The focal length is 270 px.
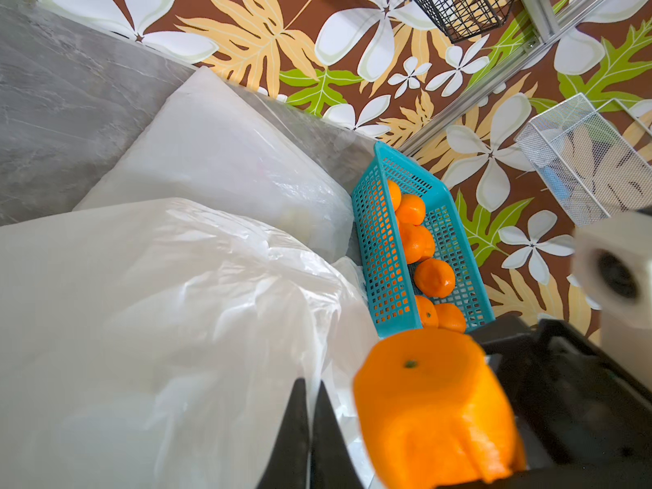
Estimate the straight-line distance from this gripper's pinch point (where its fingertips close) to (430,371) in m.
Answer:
0.057

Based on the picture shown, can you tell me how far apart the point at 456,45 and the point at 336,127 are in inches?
11.58

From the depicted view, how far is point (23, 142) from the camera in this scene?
0.815 feet

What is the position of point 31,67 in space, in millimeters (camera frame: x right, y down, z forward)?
(-327, -184, 278)

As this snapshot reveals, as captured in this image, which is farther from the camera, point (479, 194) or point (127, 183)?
point (479, 194)

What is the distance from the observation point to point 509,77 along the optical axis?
0.699 meters

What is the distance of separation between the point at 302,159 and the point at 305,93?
0.653ft

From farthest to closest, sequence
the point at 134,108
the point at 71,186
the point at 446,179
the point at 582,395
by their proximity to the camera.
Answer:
1. the point at 446,179
2. the point at 134,108
3. the point at 71,186
4. the point at 582,395

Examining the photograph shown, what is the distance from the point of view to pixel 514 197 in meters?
0.689

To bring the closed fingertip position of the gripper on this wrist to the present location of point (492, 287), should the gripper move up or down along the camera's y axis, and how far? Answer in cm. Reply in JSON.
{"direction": "down", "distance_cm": 5.0}

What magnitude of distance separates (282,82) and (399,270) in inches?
16.64

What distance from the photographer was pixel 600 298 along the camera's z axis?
0.131 meters

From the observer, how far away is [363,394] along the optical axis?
12.8cm

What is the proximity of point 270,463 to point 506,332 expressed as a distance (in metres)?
0.153

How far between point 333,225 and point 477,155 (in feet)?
1.680

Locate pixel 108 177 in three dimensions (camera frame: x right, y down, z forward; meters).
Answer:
(-0.230, -0.066, 0.272)

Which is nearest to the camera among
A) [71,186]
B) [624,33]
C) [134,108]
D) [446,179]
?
[71,186]

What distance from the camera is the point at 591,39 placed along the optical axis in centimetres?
60.1

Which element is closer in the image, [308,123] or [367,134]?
[308,123]

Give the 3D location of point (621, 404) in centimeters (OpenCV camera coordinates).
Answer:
(12.3, 6.3, 12.5)

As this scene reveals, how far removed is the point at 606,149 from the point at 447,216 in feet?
1.008

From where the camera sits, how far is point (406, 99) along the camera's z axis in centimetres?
70.5

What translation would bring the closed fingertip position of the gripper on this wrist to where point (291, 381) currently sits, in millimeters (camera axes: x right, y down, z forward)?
(-28, 76, 172)

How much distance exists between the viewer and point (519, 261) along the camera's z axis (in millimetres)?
677

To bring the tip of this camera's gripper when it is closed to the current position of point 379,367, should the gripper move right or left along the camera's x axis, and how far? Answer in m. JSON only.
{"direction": "right", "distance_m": 0.032}

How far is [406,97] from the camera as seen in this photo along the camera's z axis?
0.699 m

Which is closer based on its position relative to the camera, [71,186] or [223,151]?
[71,186]
